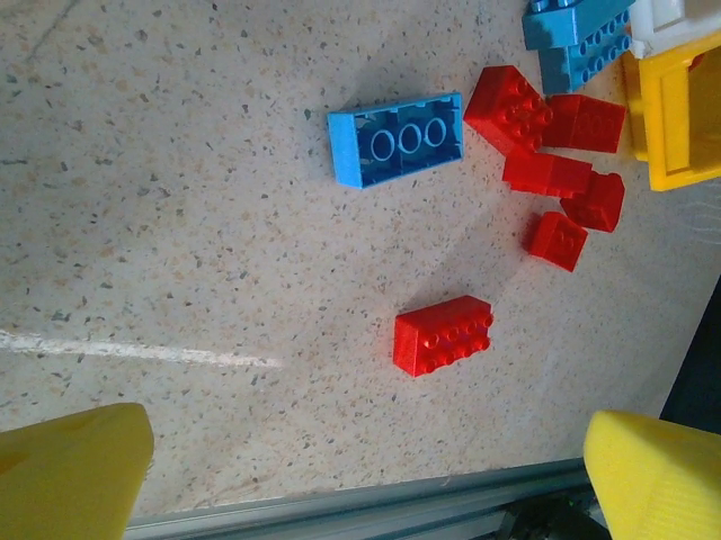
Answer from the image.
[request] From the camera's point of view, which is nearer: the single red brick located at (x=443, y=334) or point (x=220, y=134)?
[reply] point (x=220, y=134)
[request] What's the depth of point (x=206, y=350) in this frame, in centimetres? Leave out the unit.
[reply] 19.0
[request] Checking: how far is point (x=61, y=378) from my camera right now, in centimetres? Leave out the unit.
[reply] 15.9
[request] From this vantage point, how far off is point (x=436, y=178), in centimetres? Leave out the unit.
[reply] 24.3
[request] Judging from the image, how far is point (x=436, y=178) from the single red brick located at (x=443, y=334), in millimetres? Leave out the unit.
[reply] 88
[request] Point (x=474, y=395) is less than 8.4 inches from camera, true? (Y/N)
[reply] N
